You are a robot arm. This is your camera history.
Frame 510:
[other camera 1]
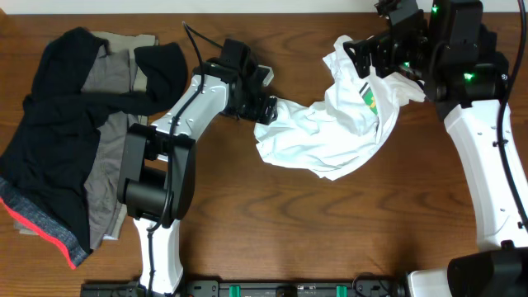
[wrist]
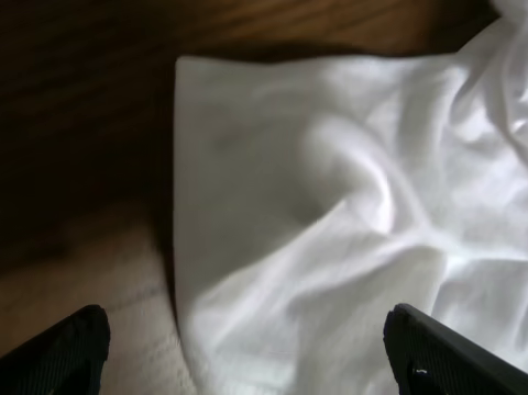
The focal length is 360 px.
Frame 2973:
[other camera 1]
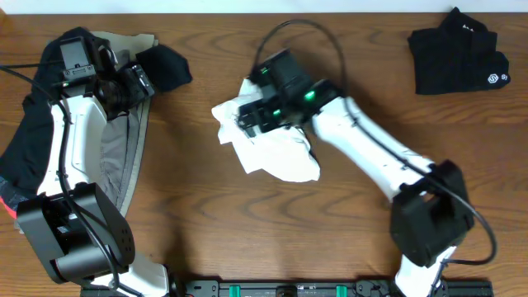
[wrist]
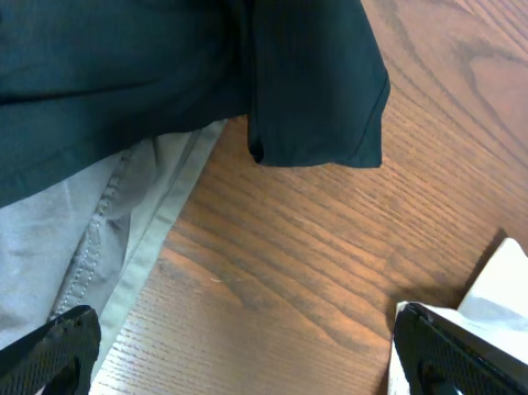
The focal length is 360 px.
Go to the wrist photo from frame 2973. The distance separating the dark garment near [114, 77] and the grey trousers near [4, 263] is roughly 0.107 meters.
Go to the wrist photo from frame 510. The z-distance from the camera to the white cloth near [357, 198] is 0.133 meters.
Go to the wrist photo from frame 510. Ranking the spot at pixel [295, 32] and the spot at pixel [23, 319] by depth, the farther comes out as the spot at pixel [295, 32].
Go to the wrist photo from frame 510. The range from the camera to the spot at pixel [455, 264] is 0.167 meters.
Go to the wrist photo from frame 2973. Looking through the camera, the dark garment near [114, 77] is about 0.169 meters away.
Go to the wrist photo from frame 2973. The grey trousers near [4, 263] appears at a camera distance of 0.169 meters.
